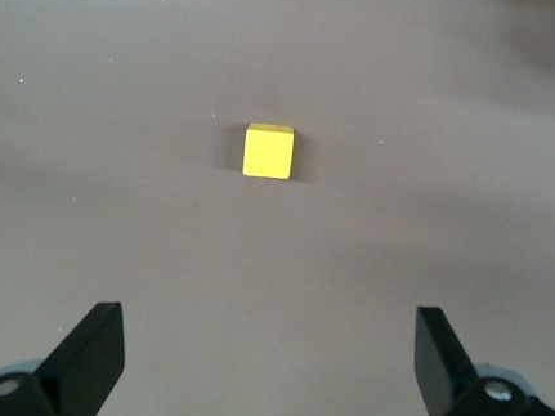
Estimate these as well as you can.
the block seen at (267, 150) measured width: 5.3 cm
